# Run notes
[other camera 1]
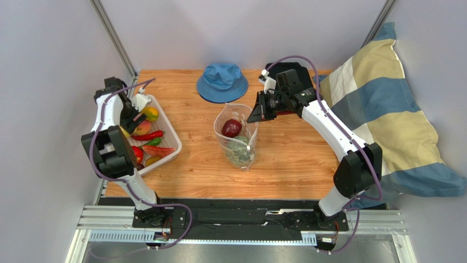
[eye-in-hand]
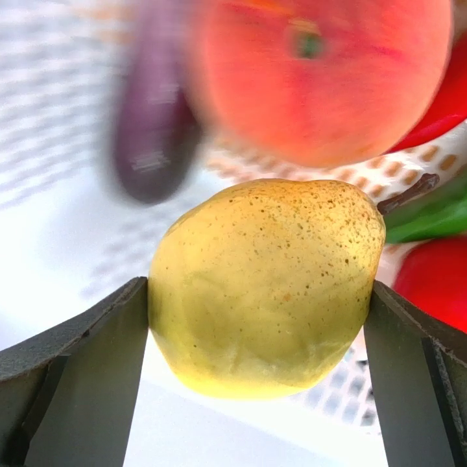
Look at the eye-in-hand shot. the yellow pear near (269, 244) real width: 6.8 cm
